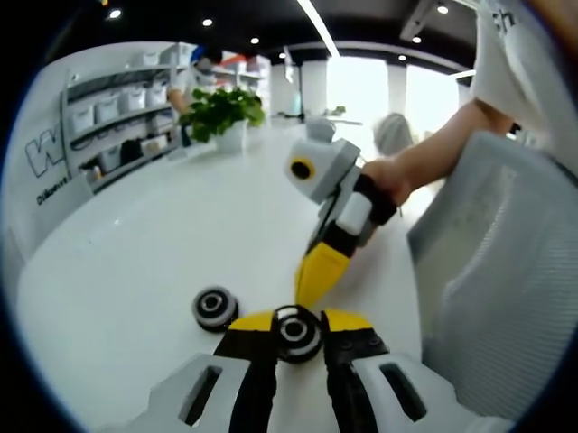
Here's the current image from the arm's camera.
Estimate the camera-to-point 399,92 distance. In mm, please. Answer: Seen from the camera, point 399,92 lies at a depth of 3736 millimetres.
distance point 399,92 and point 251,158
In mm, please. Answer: distance from point 399,92 to point 251,158 is roughly 5392 millimetres
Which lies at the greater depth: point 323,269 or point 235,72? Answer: Between point 235,72 and point 323,269, the one that lies farther from the camera is point 235,72.
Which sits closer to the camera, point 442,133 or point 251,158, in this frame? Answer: Of point 442,133 and point 251,158, the one in front from the camera's view is point 442,133.
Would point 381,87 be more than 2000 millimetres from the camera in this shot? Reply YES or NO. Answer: YES
